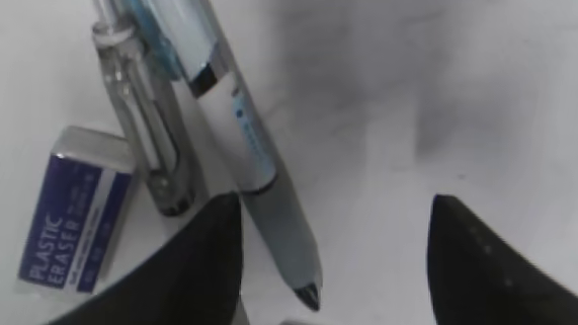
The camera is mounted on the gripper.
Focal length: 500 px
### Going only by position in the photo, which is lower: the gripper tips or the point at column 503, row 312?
The point at column 503, row 312.

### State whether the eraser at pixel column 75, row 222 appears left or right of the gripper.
Left.

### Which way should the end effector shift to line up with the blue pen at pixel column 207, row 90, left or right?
Left.

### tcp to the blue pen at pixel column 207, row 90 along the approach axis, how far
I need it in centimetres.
2.2 centimetres.

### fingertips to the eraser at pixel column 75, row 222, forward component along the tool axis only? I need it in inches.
0.7 inches.

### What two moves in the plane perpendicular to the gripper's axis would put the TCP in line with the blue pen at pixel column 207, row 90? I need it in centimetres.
3.3 centimetres to the left, 3.1 centimetres up.

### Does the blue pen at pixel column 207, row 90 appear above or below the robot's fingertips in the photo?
Above.

